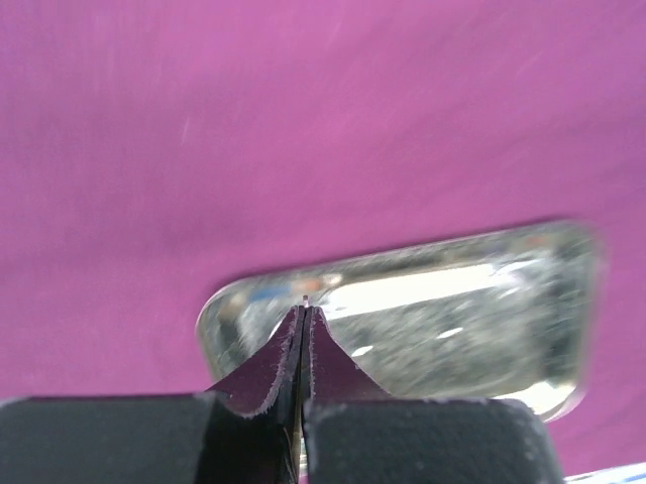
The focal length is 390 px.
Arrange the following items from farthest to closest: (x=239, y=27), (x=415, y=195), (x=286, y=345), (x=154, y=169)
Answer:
(x=415, y=195), (x=154, y=169), (x=239, y=27), (x=286, y=345)

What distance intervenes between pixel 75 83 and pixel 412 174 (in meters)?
0.17

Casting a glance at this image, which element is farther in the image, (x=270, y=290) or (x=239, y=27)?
(x=270, y=290)

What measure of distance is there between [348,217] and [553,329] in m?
0.17

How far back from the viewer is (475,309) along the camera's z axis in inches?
9.89

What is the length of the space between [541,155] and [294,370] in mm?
193

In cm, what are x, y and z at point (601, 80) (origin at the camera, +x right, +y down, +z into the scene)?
(14.0, -8.5, 20.0)

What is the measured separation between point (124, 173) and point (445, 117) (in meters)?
0.16

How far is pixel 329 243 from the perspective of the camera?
0.22 meters

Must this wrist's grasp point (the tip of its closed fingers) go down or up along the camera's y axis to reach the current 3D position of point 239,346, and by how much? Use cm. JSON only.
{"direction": "down", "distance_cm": 3.8}

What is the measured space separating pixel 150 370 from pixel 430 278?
182 millimetres

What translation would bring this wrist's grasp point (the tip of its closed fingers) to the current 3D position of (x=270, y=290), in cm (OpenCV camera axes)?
(-2.6, 0.2, 8.0)

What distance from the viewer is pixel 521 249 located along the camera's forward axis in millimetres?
236

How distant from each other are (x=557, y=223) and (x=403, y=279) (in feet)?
0.32

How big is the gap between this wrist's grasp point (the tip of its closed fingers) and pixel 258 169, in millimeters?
86

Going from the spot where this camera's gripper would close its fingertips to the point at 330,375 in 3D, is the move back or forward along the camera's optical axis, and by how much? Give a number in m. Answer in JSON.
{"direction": "back", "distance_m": 0.066}

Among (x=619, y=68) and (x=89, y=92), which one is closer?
(x=89, y=92)

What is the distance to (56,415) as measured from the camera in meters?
0.03

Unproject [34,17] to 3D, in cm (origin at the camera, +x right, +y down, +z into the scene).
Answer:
(-12.3, -9.5, 16.3)

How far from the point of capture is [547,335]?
26.7 cm

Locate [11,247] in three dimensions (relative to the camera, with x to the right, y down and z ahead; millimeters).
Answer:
(-165, 1, 201)

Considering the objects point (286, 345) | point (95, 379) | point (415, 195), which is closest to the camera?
point (286, 345)

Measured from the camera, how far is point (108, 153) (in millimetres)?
188

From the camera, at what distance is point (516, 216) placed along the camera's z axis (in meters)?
0.23

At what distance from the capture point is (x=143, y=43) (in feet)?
0.56

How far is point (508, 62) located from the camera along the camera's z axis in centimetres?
19.2

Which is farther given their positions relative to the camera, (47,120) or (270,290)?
(270,290)
